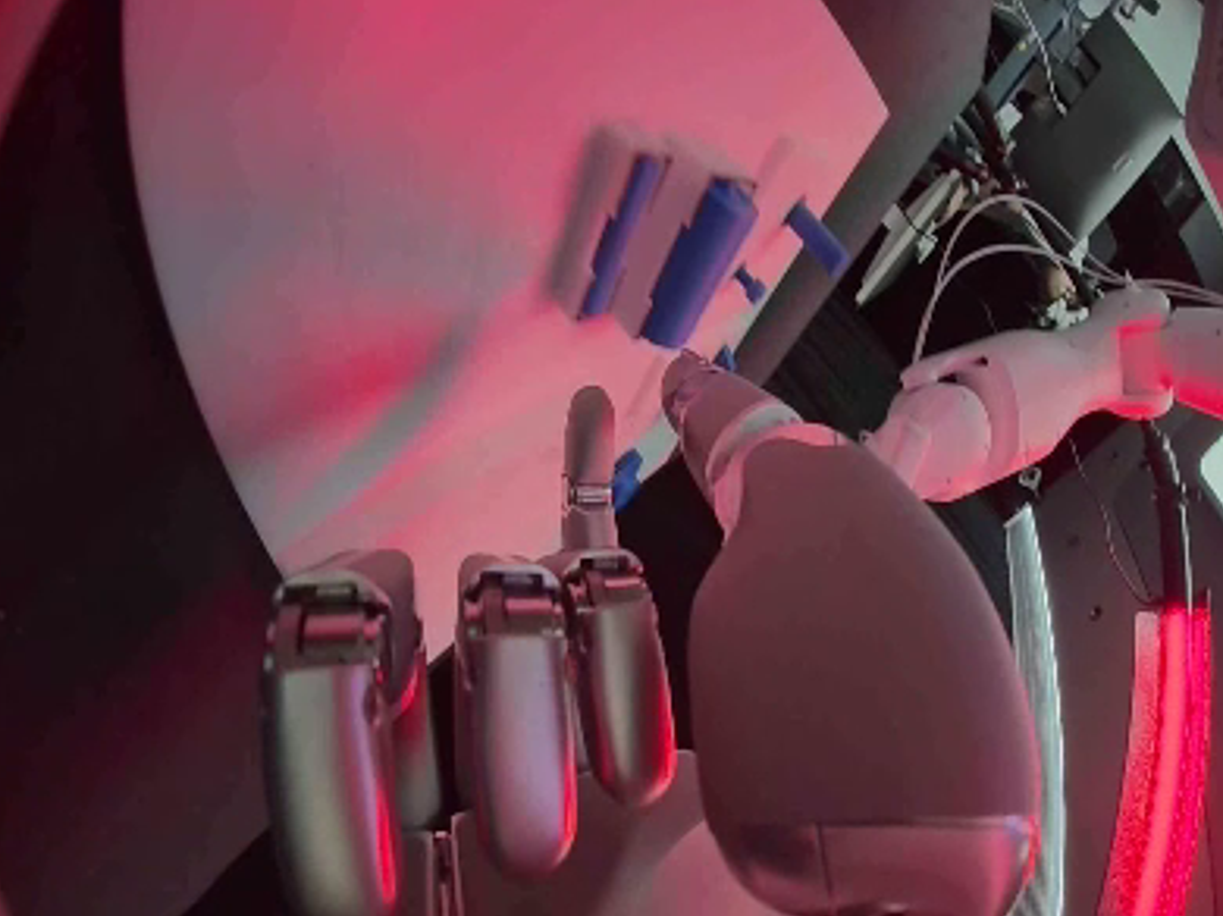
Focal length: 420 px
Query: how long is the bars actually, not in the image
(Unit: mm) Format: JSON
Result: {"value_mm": 60}
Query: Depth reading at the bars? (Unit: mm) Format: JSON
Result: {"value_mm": 143}
